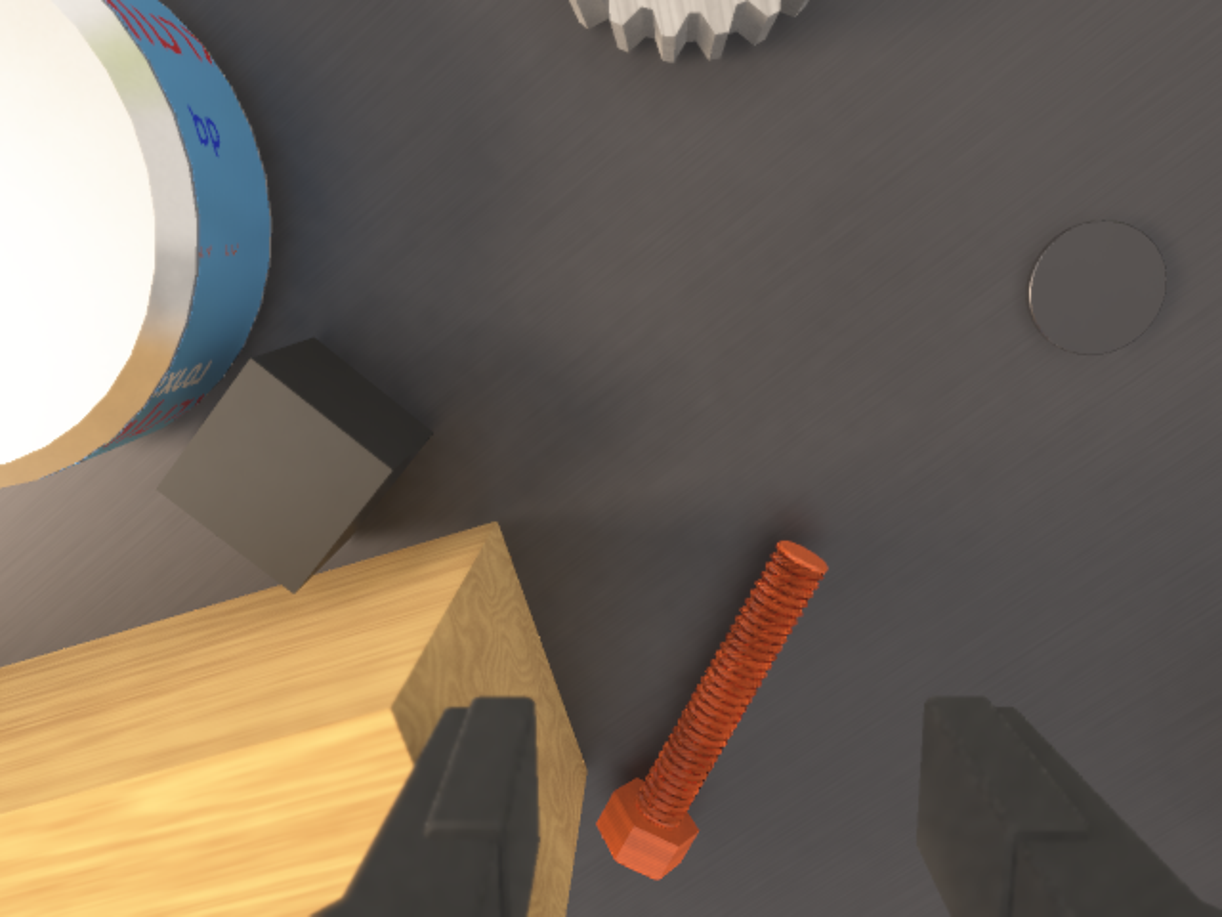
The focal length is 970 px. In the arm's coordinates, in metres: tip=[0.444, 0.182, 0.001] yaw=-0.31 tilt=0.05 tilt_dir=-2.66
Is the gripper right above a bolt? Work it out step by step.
Bolt: at (661, 805)
Going straight down, the gripper lands at: (705, 562)
Offset right in the image ≈ -0.008 m
Offset up in the image ≈ -0.043 m
Image right, in the arm's axes = (cos(yaw), sin(yaw)) = (cos(-0.31), sin(-0.31)) = (0.952, -0.305)
Image up, in the arm's axes = (-sin(yaw), cos(yaw)) = (0.305, 0.952)
Move = offset right × image right + offset up × image up = -0.008 × (0.952, -0.305) + (-0.043) × (0.305, 0.952) = (-0.021, -0.038) m
Goal = tip + move = (0.444, 0.182) + (-0.021, -0.038) = (0.423, 0.144) m
Distance to move = √((-0.021)² + (-0.038)²) = 0.043 m
Lined up (within 0.02 m)? 0.043 ≥ 0.02, so no
